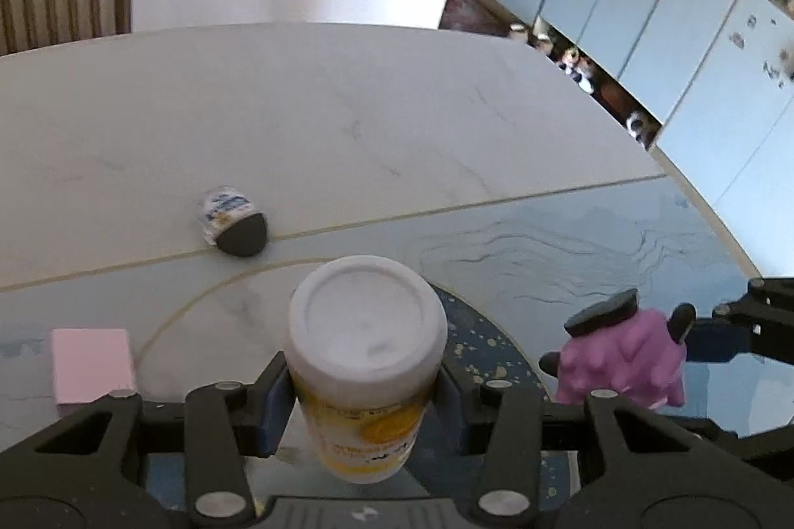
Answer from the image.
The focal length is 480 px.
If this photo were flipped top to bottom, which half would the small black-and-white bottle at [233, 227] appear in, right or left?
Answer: left
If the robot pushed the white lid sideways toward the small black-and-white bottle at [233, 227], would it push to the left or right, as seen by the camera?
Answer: left
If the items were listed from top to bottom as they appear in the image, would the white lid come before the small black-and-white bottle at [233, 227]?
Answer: no
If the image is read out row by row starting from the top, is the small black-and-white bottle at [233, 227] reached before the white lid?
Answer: yes
